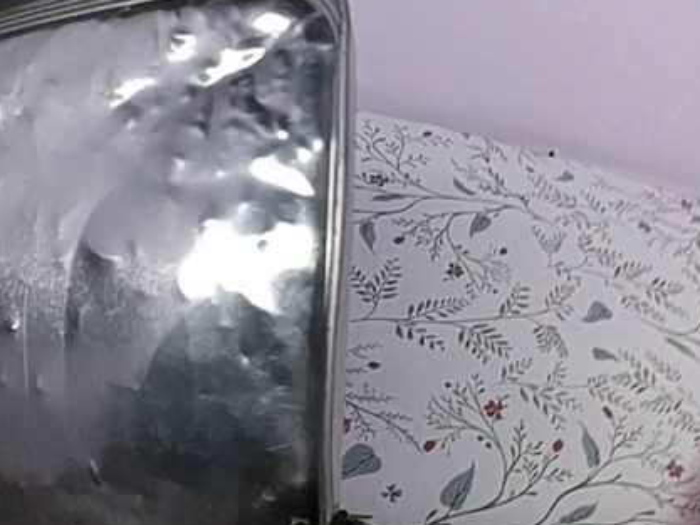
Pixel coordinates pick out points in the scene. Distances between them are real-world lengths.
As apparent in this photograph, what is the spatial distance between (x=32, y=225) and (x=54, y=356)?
3.3cm

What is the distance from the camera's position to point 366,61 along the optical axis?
52.1cm

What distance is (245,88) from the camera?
11.5cm

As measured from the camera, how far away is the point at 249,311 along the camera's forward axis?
0.367 ft

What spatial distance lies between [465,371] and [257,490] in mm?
263

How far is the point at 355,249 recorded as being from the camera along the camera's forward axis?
1.356ft

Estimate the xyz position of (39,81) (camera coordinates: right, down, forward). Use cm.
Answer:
(-7.9, -4.6, 12.6)

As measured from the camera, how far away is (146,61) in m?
0.119

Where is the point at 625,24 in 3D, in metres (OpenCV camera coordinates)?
(0.258, -0.219, 0.459)

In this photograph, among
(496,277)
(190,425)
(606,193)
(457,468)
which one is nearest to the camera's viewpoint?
(190,425)

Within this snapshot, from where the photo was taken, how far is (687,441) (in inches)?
13.41

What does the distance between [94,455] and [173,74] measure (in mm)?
89

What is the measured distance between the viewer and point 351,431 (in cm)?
31.6

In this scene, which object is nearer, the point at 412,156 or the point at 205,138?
the point at 205,138

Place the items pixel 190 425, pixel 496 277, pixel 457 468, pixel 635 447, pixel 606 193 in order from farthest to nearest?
pixel 606 193 > pixel 496 277 > pixel 635 447 > pixel 457 468 > pixel 190 425

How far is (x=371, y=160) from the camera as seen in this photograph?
490 millimetres

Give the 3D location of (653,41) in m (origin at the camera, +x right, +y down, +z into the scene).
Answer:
(0.291, -0.208, 0.465)

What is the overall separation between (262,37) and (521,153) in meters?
0.466

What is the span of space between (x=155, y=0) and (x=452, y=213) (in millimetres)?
364

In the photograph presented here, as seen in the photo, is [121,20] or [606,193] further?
[606,193]

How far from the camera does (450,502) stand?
29.4 centimetres

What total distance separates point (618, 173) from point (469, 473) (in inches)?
16.30

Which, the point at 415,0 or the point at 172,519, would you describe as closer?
the point at 172,519
